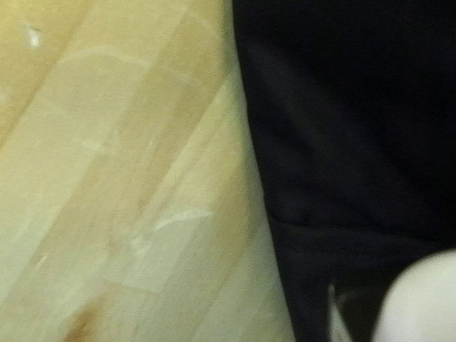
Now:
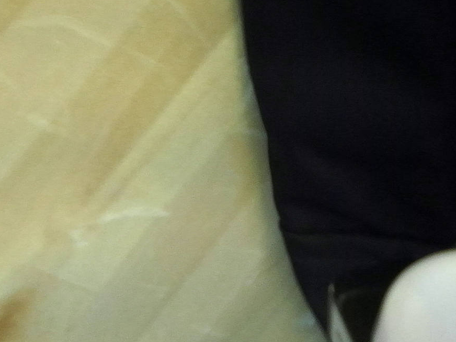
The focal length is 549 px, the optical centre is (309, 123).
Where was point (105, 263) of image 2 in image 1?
[162, 265]
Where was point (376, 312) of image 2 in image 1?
on the gripper
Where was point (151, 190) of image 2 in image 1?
[196, 193]
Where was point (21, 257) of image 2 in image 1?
[89, 270]
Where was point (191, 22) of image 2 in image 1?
[217, 34]
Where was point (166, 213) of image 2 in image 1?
[211, 212]
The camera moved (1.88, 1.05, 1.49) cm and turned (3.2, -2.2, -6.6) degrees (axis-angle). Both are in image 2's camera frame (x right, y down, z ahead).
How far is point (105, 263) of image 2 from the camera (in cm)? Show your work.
Match in image 1: (162, 265)
Lens distortion: small
Corrected for the turn = (162, 265) rotated by (-3.2, 2.2, 6.6) degrees = (165, 280)
Parallax in x = 165 - 105 = 60 px
Pixels from centre = 165 - 309 = -144 px
Depth = (focal length * move right - pixels from centre * move ahead) / parallax = (549 * 1.88 - (-144) * 1.49) / 60 = (1032.12 - (-214.56)) / 60 = 1246.68 / 60 = 20.8 cm
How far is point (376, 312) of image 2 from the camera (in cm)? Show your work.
Match in image 1: it moves with the camera, so can't triangulate
Depth ~ 9.3 cm
